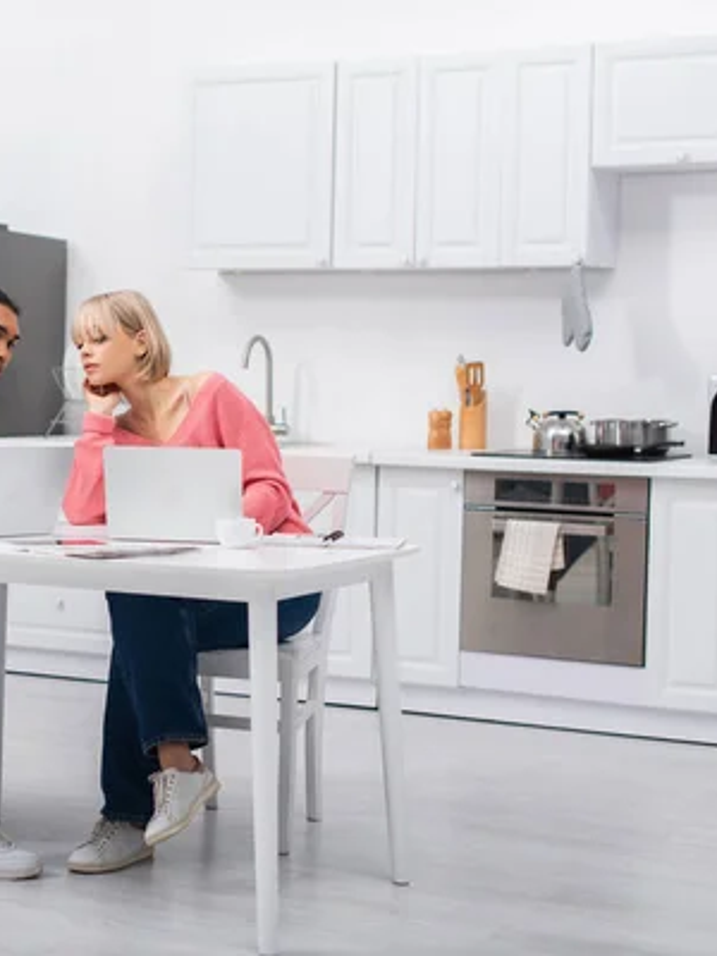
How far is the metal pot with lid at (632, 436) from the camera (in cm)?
537.9
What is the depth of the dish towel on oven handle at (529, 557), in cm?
538.3
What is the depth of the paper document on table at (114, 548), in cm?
344.4
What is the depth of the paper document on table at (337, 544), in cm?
367.0
